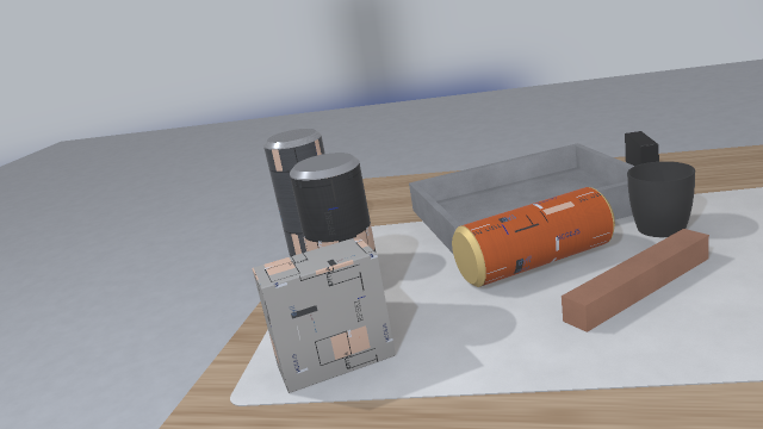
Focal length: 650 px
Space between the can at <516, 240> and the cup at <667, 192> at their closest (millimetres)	31
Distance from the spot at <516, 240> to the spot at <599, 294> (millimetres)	87
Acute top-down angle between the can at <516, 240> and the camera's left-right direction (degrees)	21
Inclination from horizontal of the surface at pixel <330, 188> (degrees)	90
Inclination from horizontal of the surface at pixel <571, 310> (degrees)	90
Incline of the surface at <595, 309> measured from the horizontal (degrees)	89
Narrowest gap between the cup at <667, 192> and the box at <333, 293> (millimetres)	256
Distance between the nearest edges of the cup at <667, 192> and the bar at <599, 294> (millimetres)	26
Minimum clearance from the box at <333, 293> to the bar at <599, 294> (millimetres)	125
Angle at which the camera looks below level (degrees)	20
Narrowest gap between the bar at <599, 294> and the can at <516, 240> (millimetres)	43
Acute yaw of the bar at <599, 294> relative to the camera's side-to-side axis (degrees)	33
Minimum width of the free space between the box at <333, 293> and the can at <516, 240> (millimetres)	91
